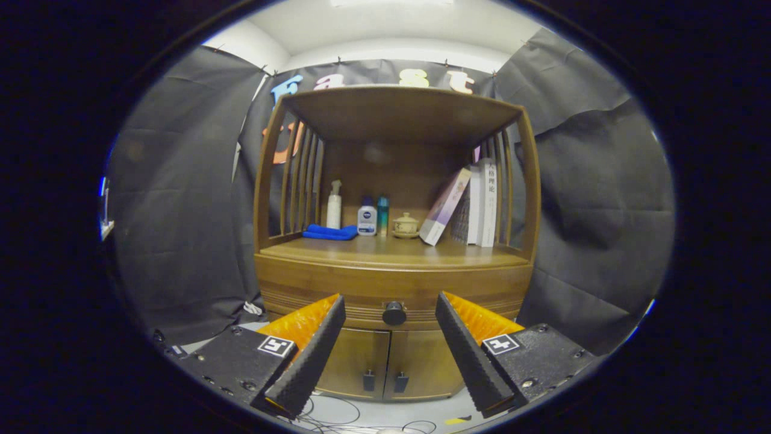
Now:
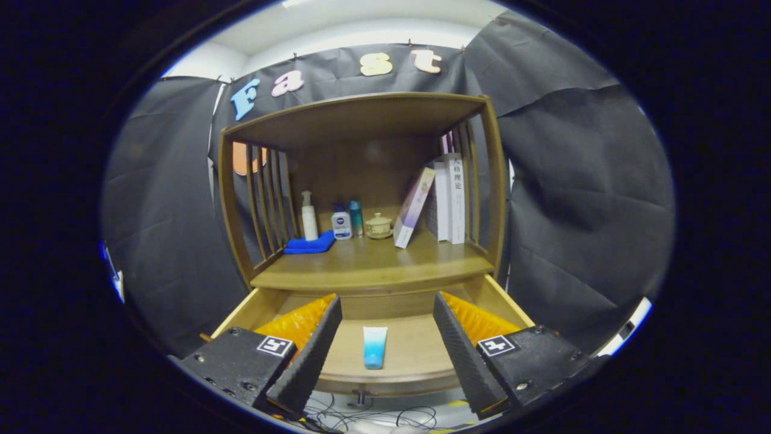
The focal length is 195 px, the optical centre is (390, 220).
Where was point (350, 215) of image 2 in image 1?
[378, 211]
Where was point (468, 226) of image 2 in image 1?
[499, 231]
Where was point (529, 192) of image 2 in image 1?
[547, 217]
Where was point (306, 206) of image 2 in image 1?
[334, 195]
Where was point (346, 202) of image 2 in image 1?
[375, 197]
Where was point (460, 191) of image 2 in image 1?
[493, 195]
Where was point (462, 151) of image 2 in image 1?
[496, 157]
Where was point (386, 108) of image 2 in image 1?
[436, 105]
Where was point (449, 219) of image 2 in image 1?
[480, 221]
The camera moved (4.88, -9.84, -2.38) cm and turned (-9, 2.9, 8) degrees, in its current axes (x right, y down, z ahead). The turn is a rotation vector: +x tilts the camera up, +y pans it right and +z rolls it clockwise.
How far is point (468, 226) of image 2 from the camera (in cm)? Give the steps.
Same point in image 1: (499, 231)
Lens distortion: too large to triangulate
Depth by eye ≈ 47.8 cm
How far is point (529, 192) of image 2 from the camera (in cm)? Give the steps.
Same point in image 1: (547, 217)
Lens distortion: too large to triangulate
Depth by eye ≈ 77.2 cm
